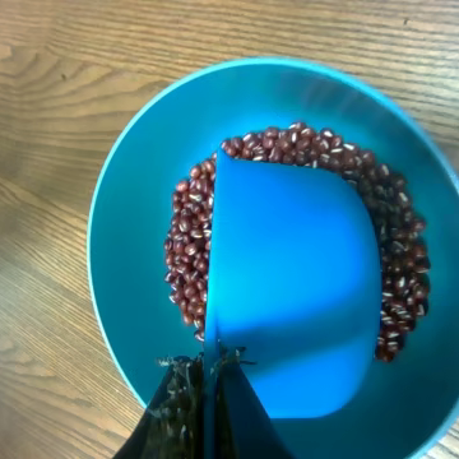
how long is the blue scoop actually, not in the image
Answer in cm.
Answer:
6.9
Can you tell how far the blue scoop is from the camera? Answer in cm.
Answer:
10.1
